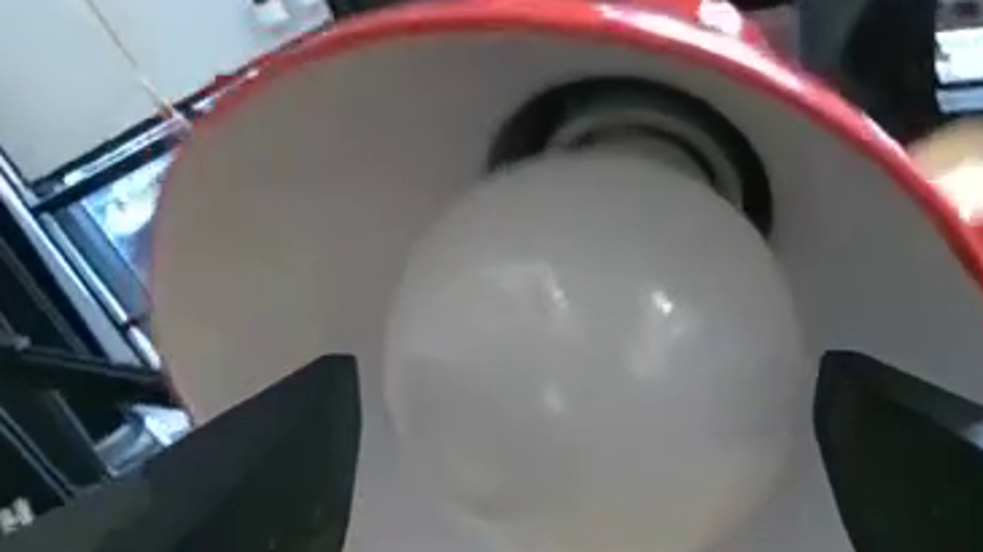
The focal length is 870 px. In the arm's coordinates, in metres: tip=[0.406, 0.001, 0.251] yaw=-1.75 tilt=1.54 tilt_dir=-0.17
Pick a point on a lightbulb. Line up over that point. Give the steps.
Lightbulb: pixel (583, 378)
Where the gripper would land: (591, 386)
Offset right in the picture ~ 0.001 m
Offset up in the picture ~ -0.003 m
Picture right, in the arm's axes = (cos(yaw), sin(yaw)) = (cos(-1.75), sin(-1.75)) = (-0.178, -0.984)
Picture up, in the arm's axes = (-sin(yaw), cos(yaw)) = (0.984, -0.178)
Move = offset right * picture right + offset up * picture up = 0.001 * (-0.178, -0.984) + (-0.003) * (0.984, -0.178) = (-0.003, 0.000) m
Target = tip + move = (0.406, 0.001) + (-0.003, 0.000) = (0.403, 0.001) m
Distance to move = sqrt((-0.003)**2 + 0.000**2) = 0.003 m
Lined up already (within 0.02 m)? 0.003 < 0.02, so yes
